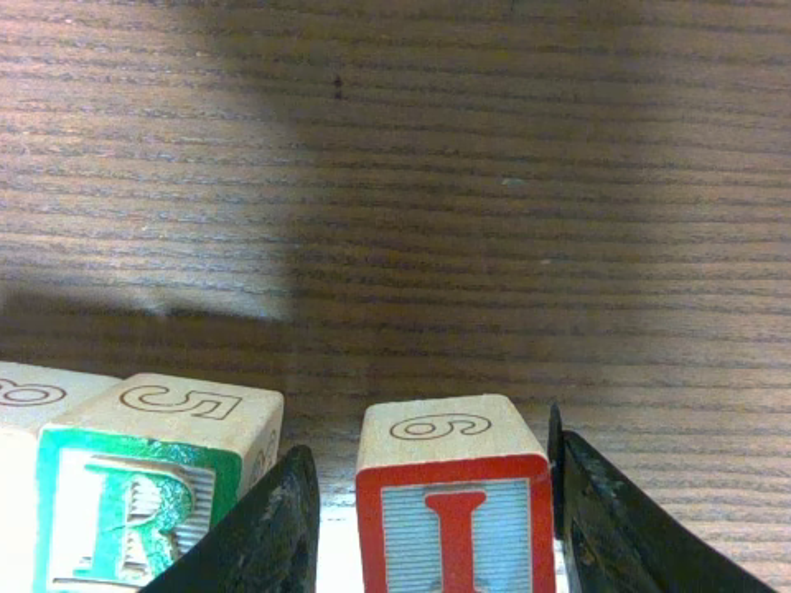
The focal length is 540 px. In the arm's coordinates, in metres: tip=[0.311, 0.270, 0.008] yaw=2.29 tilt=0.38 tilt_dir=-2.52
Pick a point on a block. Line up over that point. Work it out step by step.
Block: at (452, 476)
Going straight down, the gripper lands at: (422, 490)
Offset right in the image ≈ 0.004 m
Offset up in the image ≈ 0.009 m
Image right, in the arm's axes = (cos(yaw), sin(yaw)) = (cos(2.29), sin(2.29)) = (-0.659, 0.752)
Image up, in the arm's axes = (-sin(yaw), cos(yaw)) = (-0.752, -0.659)
Move = offset right × image right + offset up × image up = 0.004 × (-0.659, 0.752) + 0.009 × (-0.752, -0.659) = (-0.009, -0.003) m
Goal = tip + move = (0.311, 0.270) + (-0.009, -0.003) = (0.302, 0.267) m
Length of the move = √((-0.009)² + (-0.003)²) = 0.009 m
Lined up before the move (within 0.02 m)? 0.009 < 0.02, so yes
